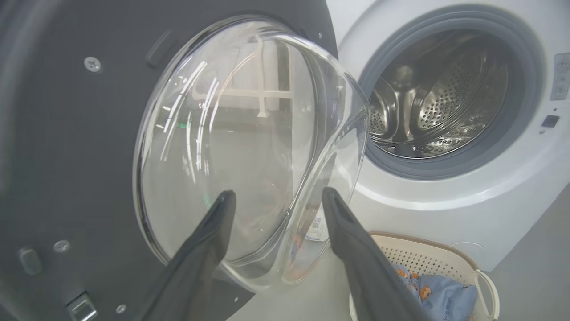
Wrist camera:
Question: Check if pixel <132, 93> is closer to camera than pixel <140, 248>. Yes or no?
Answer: yes

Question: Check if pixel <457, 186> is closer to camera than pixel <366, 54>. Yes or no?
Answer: no

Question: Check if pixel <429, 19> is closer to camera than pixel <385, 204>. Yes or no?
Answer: yes

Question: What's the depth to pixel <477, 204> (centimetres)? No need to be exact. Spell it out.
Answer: forty-eight centimetres

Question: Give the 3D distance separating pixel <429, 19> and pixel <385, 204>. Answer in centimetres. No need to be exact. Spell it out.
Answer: forty centimetres

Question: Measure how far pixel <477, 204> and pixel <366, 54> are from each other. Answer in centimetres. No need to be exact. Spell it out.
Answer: forty-two centimetres

